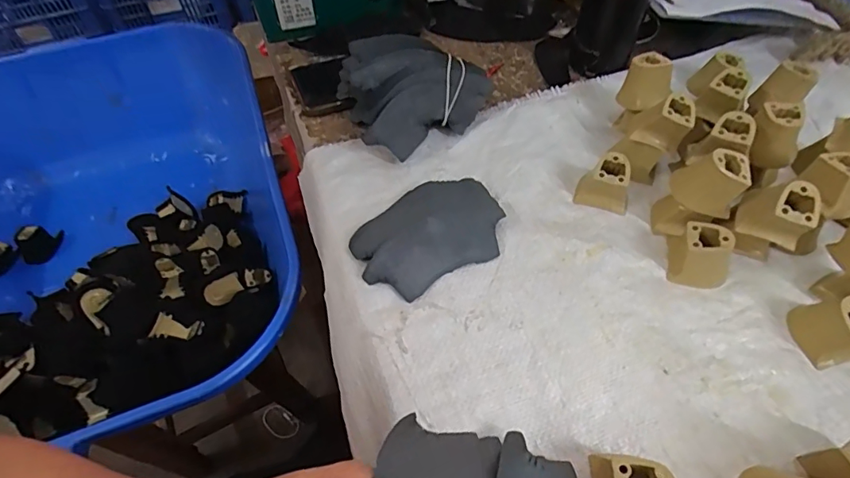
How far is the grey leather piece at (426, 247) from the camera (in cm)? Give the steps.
Endpoints: (362, 278), (500, 206)
Real span ≈ 12.7 cm
Apparent span = √((500 - 362)² + (278 - 206)²) = 156 px
Focal length ≈ 480 px
Depth = focal length × real span / apparent span = 480 × 12.7 / 156 = 39.1 cm
